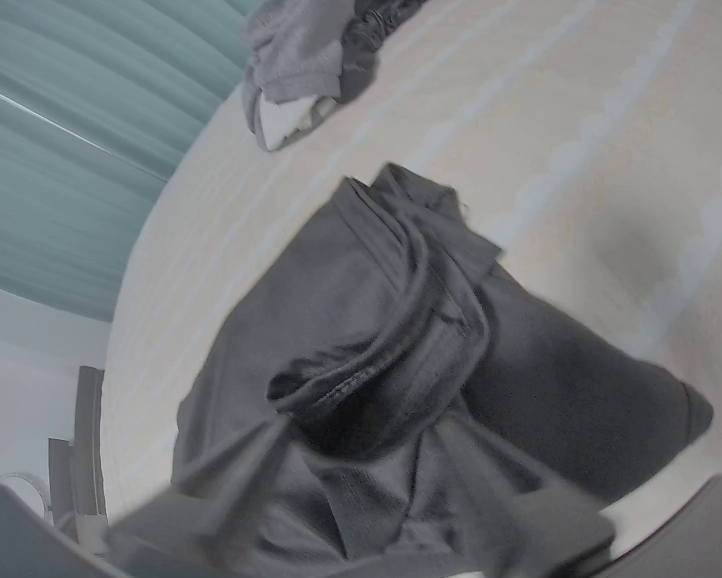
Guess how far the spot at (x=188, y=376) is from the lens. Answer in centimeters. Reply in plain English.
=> Along the camera's viewing axis, the spot at (x=188, y=376) is 25.4 cm out.
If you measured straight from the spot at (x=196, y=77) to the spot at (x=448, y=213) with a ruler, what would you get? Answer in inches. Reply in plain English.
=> The real-world distance between the spot at (x=196, y=77) and the spot at (x=448, y=213) is approximately 61.8 in.
